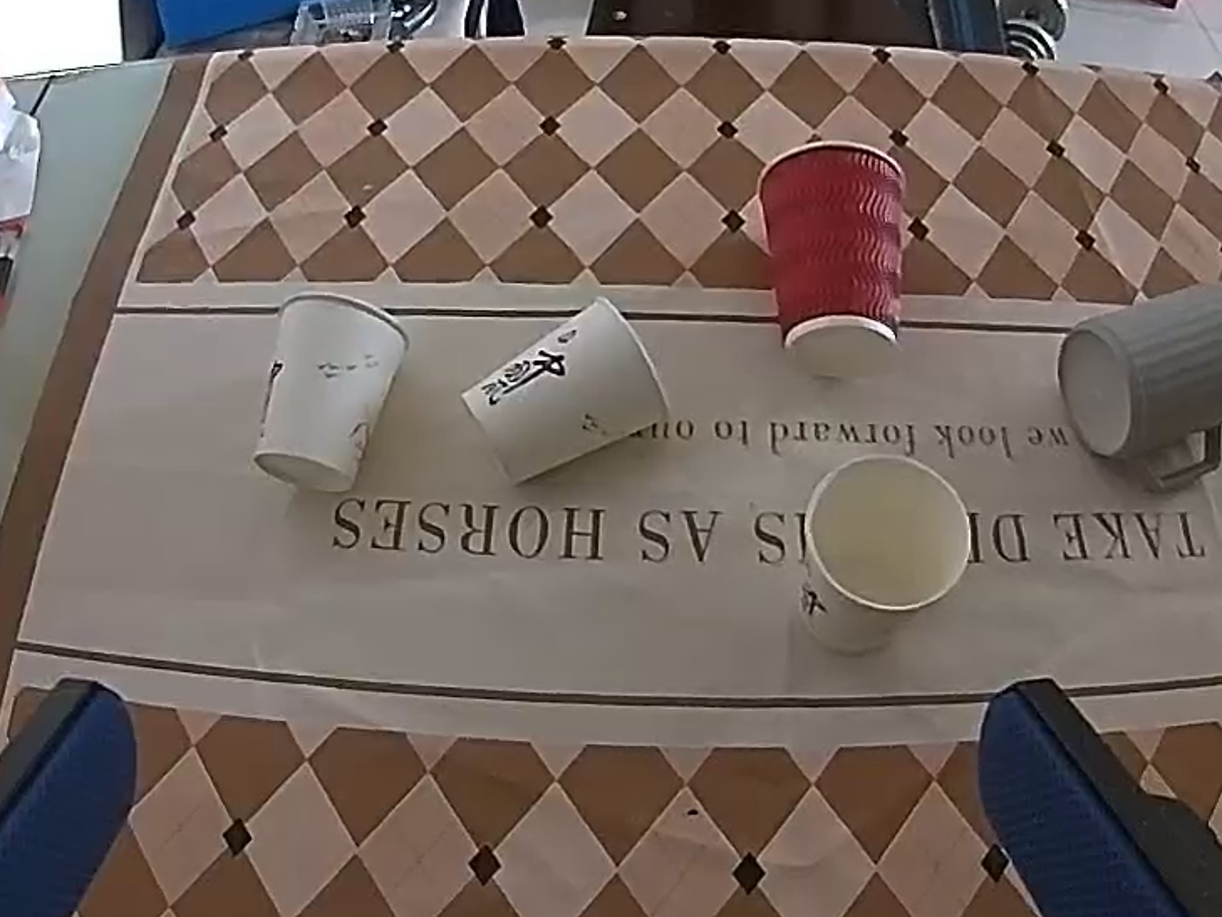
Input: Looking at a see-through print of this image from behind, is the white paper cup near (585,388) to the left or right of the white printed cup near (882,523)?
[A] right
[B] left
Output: A
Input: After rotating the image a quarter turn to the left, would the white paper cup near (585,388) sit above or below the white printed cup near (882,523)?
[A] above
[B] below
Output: B
